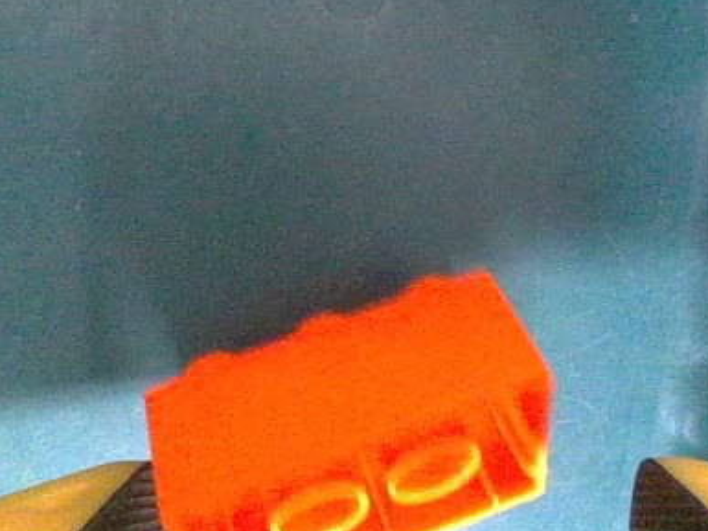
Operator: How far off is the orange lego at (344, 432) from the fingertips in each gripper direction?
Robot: left 0.7 cm, up 1.3 cm, back 0.3 cm
